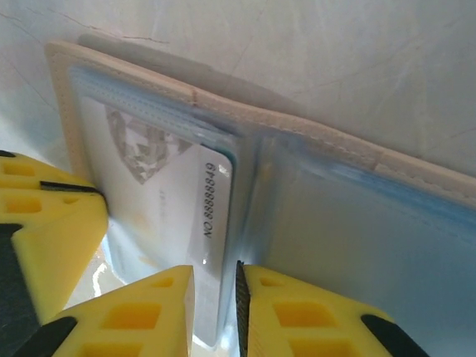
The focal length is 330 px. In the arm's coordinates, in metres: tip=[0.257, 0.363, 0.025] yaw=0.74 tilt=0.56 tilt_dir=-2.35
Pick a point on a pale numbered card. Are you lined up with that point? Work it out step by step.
Pale numbered card: at (161, 200)
Spot straight below the gripper: (233, 258)
Offset right in the image ≈ -0.027 m
Offset up in the image ≈ 0.012 m
Image right, in the arm's axes = (cos(yaw), sin(yaw)) = (cos(0.74), sin(0.74)) = (0.738, 0.674)
Image up, in the arm's axes = (-sin(yaw), cos(yaw)) = (-0.674, 0.738)
Move = offset right * image right + offset up * image up = -0.027 * (0.738, 0.674) + 0.012 * (-0.674, 0.738) = (-0.028, -0.009) m
New position = tip + move = (0.257, 0.363) + (-0.028, -0.009) = (0.229, 0.354) m
Distance to move = sqrt((-0.028)^2 + (-0.009)^2) = 0.029 m
Lined up (within 0.02 m)? 0.029 >= 0.02, so no
